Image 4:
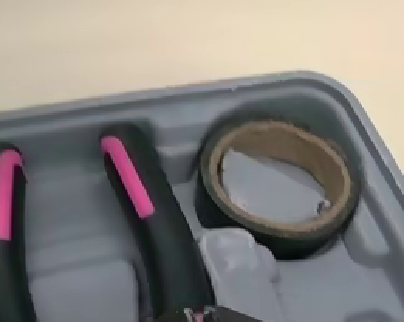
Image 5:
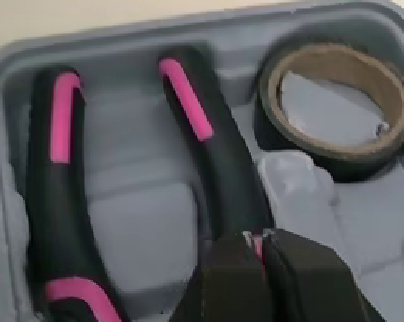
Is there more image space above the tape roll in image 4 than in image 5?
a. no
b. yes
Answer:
b. yes
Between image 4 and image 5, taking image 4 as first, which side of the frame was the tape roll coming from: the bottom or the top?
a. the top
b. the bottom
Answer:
b. the bottom
